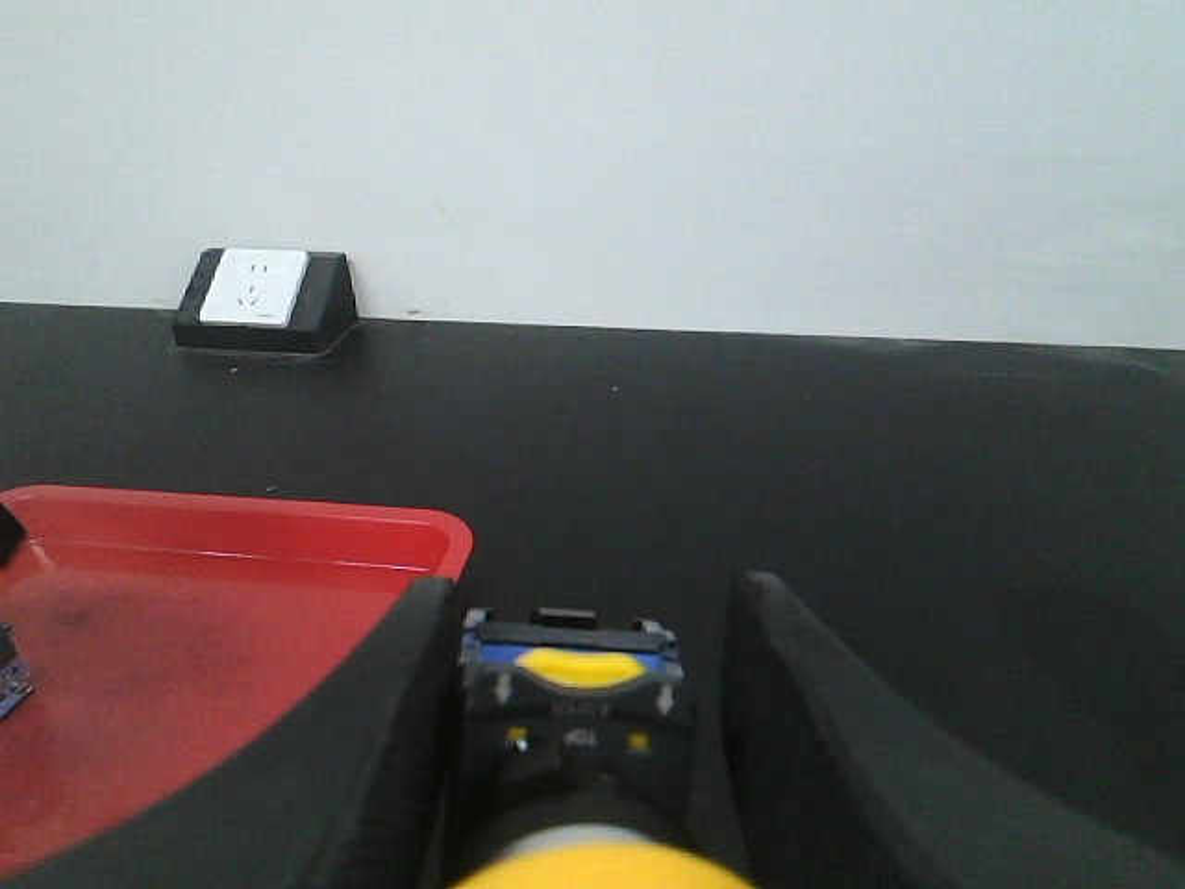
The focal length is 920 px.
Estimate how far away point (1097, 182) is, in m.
0.748
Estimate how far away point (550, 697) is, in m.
0.087
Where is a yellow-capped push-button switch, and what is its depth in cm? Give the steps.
Position in the image: (565, 667)
Endpoints: (519, 665), (643, 672)
Size in pixels = sqrt((643 - 519)^2 + (672 - 665)^2) = 124 px
Actual size ≈ 1.3 cm
Depth = focal length * actual size / size in pixels = 920 * 1.3 / 124 = 9.6 cm
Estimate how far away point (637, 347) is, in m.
0.839
